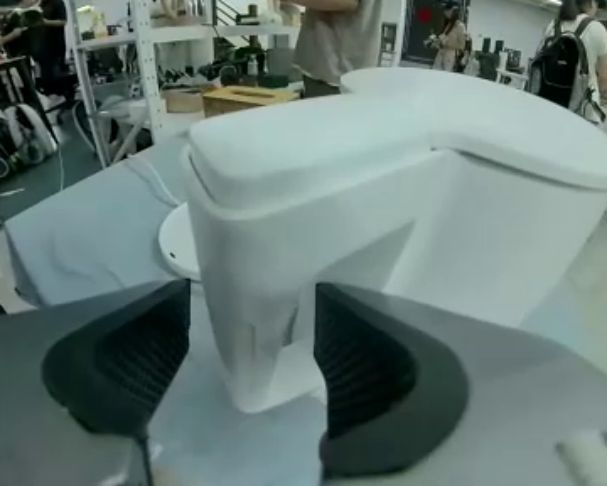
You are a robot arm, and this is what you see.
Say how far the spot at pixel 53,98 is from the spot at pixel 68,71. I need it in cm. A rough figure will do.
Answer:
52 cm
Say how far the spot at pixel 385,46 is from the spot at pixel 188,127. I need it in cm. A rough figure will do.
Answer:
560 cm
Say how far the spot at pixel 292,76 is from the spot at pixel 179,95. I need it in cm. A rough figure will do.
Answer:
107 cm
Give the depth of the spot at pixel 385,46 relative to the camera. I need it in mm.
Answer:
Roughly 4413 mm from the viewpoint.
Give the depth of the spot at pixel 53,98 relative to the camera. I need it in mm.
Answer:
Somewhere near 1661 mm.
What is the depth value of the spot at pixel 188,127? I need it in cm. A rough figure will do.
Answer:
Depth: 86 cm.
